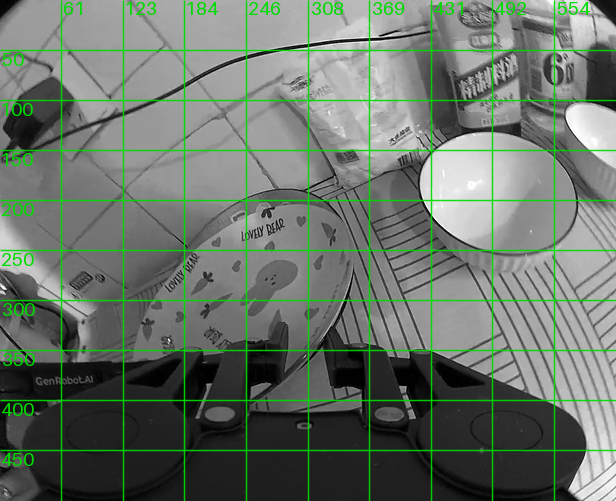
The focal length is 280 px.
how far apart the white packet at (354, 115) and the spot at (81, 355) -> Looks like 55.4 centimetres.
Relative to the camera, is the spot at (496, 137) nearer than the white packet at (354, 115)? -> Yes.
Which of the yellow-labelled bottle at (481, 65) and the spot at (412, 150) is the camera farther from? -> The spot at (412, 150) is more distant.
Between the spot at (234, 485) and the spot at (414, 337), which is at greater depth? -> The spot at (414, 337) is more distant.
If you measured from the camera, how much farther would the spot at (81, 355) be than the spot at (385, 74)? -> I'd say 17.8 centimetres.
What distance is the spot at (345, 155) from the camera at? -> Its depth is about 24.7 centimetres.
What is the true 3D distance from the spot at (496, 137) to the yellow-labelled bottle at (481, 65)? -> Approximately 7.0 centimetres.
